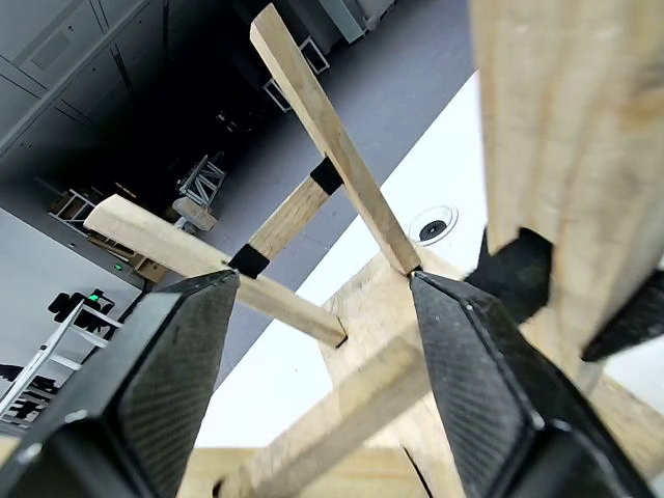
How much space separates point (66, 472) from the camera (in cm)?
4.5

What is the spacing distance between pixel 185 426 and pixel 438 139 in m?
0.431

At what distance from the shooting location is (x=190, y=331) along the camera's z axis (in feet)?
0.233

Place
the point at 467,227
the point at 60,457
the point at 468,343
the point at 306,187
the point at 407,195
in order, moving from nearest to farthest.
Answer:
the point at 60,457 → the point at 468,343 → the point at 306,187 → the point at 467,227 → the point at 407,195

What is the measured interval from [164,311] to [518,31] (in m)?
0.084

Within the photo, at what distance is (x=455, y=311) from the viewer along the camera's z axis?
69 millimetres

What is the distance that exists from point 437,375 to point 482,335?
2.6 centimetres

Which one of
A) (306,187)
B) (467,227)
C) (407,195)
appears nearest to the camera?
(306,187)

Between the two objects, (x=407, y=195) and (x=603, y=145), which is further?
(x=407, y=195)

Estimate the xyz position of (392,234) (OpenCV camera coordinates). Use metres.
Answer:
(0.042, -0.022, 0.221)

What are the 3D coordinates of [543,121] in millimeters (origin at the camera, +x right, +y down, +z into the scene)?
(42, -29, 62)

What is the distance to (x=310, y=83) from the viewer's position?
7.06 inches

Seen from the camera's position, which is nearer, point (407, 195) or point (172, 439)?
point (172, 439)

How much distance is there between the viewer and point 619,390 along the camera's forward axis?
148 millimetres

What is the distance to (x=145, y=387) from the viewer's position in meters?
0.055

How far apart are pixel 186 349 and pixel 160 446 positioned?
0.019 m

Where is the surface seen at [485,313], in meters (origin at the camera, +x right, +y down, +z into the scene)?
(0.031, 0.010, 0.065)

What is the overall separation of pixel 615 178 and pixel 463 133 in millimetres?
369

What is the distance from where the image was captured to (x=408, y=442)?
21.0 centimetres

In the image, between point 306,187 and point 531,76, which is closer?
point 531,76

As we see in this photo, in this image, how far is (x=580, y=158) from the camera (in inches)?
2.49

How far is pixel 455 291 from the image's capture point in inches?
2.90
